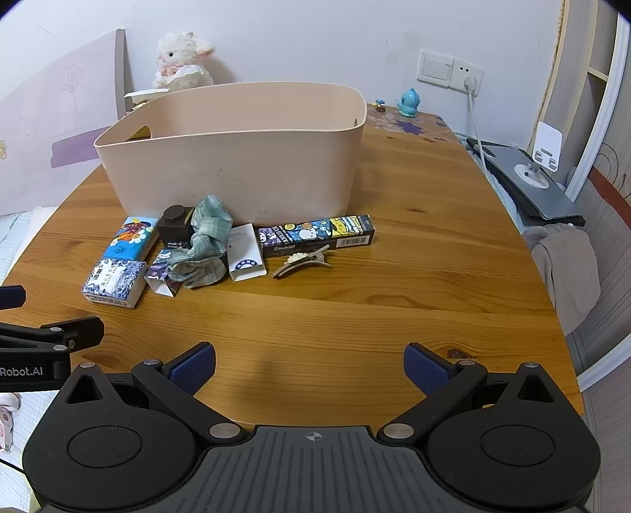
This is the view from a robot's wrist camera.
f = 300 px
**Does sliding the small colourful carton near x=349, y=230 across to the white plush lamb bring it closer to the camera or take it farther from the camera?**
farther

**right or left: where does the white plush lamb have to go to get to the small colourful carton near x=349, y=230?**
right

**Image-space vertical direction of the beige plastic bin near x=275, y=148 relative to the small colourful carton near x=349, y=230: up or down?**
up

